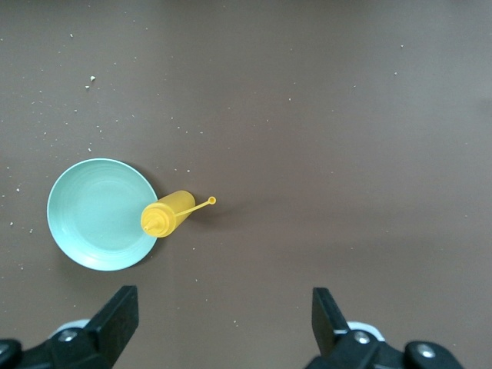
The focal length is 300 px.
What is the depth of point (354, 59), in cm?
50.3
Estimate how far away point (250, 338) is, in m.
0.561
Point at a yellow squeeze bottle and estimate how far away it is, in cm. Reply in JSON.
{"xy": [164, 214], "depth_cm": 38.4}
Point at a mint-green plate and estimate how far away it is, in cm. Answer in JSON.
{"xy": [98, 200], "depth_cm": 53.0}
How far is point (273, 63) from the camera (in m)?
0.505
